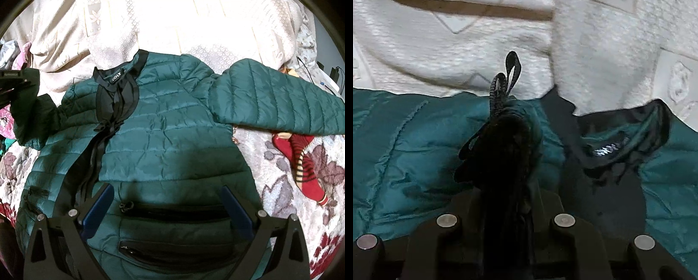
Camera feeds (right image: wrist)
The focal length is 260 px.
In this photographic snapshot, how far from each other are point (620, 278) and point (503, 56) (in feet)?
0.91

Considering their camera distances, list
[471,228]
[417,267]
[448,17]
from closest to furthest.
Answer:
[417,267]
[471,228]
[448,17]

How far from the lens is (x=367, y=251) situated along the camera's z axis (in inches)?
2.51

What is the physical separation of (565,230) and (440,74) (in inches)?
10.26

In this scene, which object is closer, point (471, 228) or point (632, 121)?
point (471, 228)

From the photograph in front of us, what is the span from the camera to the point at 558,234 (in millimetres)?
80

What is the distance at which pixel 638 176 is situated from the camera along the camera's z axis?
31.7 cm

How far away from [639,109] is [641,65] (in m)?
0.06

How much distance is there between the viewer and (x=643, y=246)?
2.83 inches

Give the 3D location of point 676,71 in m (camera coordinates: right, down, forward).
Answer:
(0.214, -0.088, 0.314)

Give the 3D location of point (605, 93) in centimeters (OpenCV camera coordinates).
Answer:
(10.0, -5.5, 31.1)

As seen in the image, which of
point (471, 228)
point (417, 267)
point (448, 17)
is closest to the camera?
point (417, 267)

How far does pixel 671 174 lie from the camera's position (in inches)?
12.54

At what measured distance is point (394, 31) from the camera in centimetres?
27.8

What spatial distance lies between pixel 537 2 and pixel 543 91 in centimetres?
11.2

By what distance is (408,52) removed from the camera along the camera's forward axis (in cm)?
28.1

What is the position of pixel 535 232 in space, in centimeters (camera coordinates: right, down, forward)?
(0.4, 3.1, 8.2)

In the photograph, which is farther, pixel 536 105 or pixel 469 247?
pixel 536 105

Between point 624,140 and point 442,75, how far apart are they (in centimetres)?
23.6

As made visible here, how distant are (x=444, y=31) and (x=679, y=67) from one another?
1.080ft

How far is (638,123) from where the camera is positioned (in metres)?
0.32

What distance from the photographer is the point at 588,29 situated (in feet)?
0.86

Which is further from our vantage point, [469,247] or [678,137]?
[678,137]
